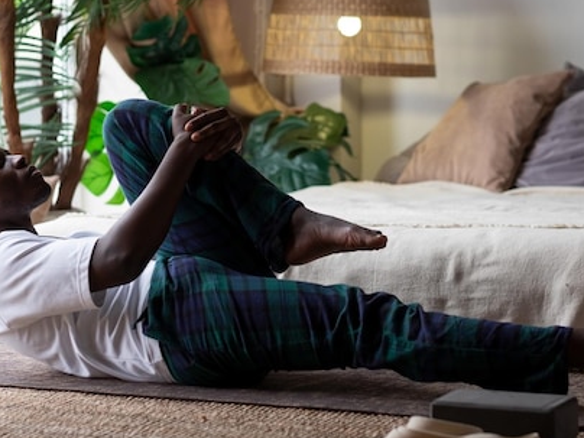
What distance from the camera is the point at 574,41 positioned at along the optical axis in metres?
5.43

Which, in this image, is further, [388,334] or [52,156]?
[52,156]

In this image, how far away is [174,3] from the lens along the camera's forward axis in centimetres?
531

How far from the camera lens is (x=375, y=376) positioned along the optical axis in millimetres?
2943

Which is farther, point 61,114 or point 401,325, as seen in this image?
point 61,114

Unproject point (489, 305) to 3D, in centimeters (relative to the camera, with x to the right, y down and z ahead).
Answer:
(42, 19, 309)

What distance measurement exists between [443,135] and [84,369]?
2.50 m

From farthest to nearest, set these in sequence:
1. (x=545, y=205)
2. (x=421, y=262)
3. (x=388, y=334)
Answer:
(x=545, y=205) → (x=421, y=262) → (x=388, y=334)

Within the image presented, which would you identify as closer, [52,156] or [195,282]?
[195,282]

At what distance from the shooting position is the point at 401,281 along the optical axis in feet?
10.4

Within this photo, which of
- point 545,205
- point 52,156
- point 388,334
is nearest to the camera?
point 388,334

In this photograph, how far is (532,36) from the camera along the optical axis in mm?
5511

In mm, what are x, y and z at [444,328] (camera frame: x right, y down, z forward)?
(264, 190, 2493)

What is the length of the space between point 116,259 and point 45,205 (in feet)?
7.19

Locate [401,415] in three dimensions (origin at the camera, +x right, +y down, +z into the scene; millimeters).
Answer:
(190, 342, 2510)

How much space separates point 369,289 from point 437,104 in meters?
2.64

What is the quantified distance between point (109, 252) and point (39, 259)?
0.17m

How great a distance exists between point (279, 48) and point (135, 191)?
8.10 feet

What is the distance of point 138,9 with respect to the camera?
504 centimetres

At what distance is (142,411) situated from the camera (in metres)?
2.59

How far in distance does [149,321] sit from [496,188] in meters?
2.41

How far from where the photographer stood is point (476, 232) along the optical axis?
10.5 ft

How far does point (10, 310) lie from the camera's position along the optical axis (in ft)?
8.78
